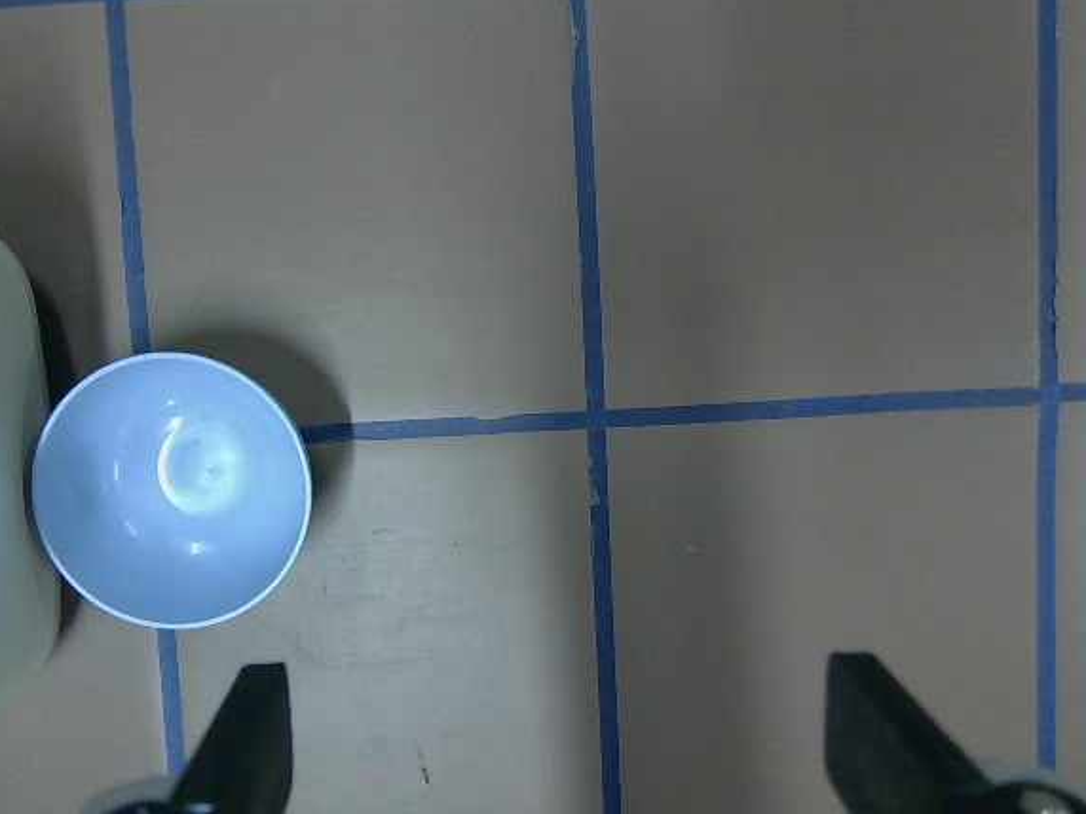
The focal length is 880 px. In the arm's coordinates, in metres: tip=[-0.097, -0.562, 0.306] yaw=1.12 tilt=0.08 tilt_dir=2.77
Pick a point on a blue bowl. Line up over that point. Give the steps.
Blue bowl: pixel (171, 471)
Spot straight below the gripper: (516, 449)
Offset right in the image ≈ -0.185 m
Offset up in the image ≈ -0.008 m
Image right, in the arm's axes = (cos(yaw), sin(yaw)) = (cos(1.12), sin(1.12)) = (0.436, 0.900)
Image up, in the arm's axes = (-sin(yaw), cos(yaw)) = (-0.900, 0.436)
Move = offset right * image right + offset up * image up = -0.185 * (0.436, 0.900) + (-0.008) * (-0.900, 0.436) = (-0.073, -0.170) m
Goal = tip + move = (-0.097, -0.562) + (-0.073, -0.170) = (-0.170, -0.732) m
Length of the move = sqrt((-0.073)^2 + (-0.170)^2) = 0.185 m
Lined up before moving (within 0.02 m)? 0.185 >= 0.02, so no
